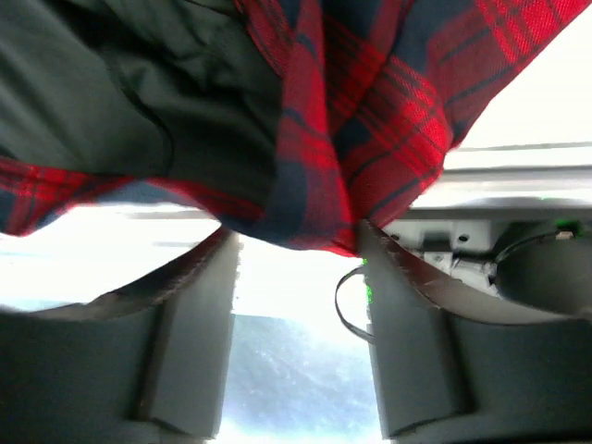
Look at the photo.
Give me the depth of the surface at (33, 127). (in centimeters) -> around 23.2cm
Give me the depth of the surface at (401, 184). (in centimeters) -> around 18.0cm
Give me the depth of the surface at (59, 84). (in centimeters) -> around 20.9cm
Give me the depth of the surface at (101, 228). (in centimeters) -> around 30.5cm
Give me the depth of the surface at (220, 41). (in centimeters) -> around 17.4cm
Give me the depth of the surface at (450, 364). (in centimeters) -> around 6.3cm
